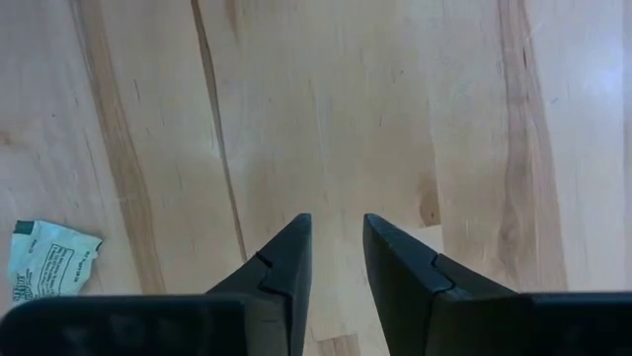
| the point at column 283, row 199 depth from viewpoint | 13.2 cm. |
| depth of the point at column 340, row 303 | 14.0 cm. |
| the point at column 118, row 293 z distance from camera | 13.1 cm. |
